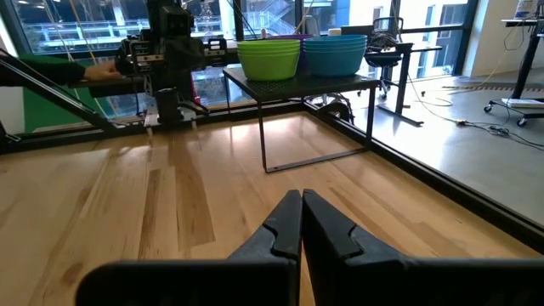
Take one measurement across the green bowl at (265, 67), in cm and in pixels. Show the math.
True span ~ 10.8 cm
Edge pixels: (242, 68), (297, 65)
Span in the image = sqrt((297 - 242)**2 + (68 - 65)**2) = 55 px
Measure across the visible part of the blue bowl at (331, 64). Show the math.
True span ~ 9.7 cm
Edge pixels: (309, 64), (362, 62)
Span in the image = sqrt((362 - 309)**2 + (64 - 62)**2) = 53 px
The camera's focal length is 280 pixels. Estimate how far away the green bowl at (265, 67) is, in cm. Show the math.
Distance = focal length * true span / span in the image = 280 * 10.8 / 55 = 55.0 cm
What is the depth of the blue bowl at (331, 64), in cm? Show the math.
Distance = focal length * true span / span in the image = 280 * 9.7 / 53 = 51.2 cm
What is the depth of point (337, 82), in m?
0.482
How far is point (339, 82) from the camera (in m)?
0.481
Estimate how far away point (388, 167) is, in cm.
48.0
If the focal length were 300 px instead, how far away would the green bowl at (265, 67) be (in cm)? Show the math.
Distance = focal length * true span / span in the image = 300 * 10.8 / 55 = 58.9 cm
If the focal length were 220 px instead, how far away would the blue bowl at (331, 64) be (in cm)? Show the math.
Distance = focal length * true span / span in the image = 220 * 9.7 / 53 = 40.3 cm
